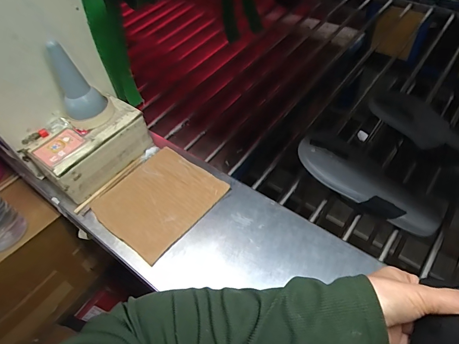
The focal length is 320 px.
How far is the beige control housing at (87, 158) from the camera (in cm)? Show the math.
Edge pixels: (48, 178), (136, 108)
Actual span: about 22.5 cm
Span in pixels = sqrt((136 - 48)^2 + (178 - 108)^2) = 112 px
Distance = focal length * actual span / span in pixels = 320 * 22.5 / 112 = 64.3 cm
